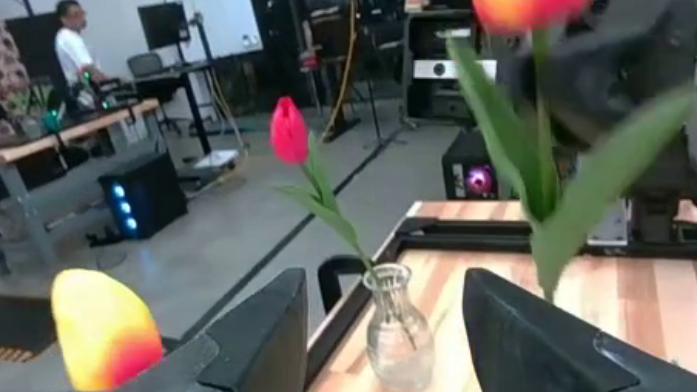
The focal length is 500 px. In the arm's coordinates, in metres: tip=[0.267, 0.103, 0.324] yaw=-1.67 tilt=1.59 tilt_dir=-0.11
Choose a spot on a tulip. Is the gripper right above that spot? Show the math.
Tulip: pixel (110, 340)
Where the gripper would land: below the picture
Error right in the picture ≈ -0.091 m
Error up in the picture ≈ 0.041 m
Picture right, in the arm's axes = (cos(yaw), sin(yaw)) = (cos(-1.67), sin(-1.67)) = (-0.099, -0.995)
Picture up, in the arm's axes = (-sin(yaw), cos(yaw)) = (0.995, -0.099)
Move = error right · picture right + error up · picture up = -0.091 · (-0.099, -0.995) + 0.041 · (0.995, -0.099) = (0.050, 0.086) m
Target = tip + move = (0.267, 0.103) + (0.050, 0.086) = (0.317, 0.189) m
Distance to move = √(0.050² + 0.086²) = 0.099 m
Lined up (within 0.02 m)? 0.099 ≥ 0.02, so no
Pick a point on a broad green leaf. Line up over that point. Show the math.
Broad green leaf: pixel (620, 158)
Where the gripper would land: below the picture
Error right in the picture ≈ 0.084 m
Error up in the picture ≈ 0.064 m
Picture right, in the arm's axes = (cos(yaw), sin(yaw)) = (cos(-1.67), sin(-1.67)) = (-0.099, -0.995)
Picture up, in the arm's axes = (-sin(yaw), cos(yaw)) = (0.995, -0.099)
Move = error right · picture right + error up · picture up = 0.084 · (-0.099, -0.995) + 0.064 · (0.995, -0.099) = (0.055, -0.090) m
Target = tip + move = (0.267, 0.103) + (0.055, -0.090) = (0.322, 0.013) m
Distance to move = √(0.055² + (-0.090)²) = 0.105 m
Lined up before the move (within 0.02 m)? 0.105 ≥ 0.02, so no
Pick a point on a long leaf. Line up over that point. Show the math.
Long leaf: pixel (329, 216)
Where the gripper would land: below the picture
Error right in the picture ≈ -0.036 m
Error up in the picture ≈ 0.315 m
Picture right, in the arm's axes = (cos(yaw), sin(yaw)) = (cos(-1.67), sin(-1.67)) = (-0.099, -0.995)
Picture up, in the arm's axes = (-sin(yaw), cos(yaw)) = (0.995, -0.099)
Move = error right · picture right + error up · picture up = -0.036 · (-0.099, -0.995) + 0.315 · (0.995, -0.099) = (0.317, 0.005) m
Target = tip + move = (0.267, 0.103) + (0.317, 0.005) = (0.584, 0.108) m
Distance to move = √(0.317² + 0.005²) = 0.317 m
Lined up before the move (within 0.02 m)? 0.317 ≥ 0.02, so no
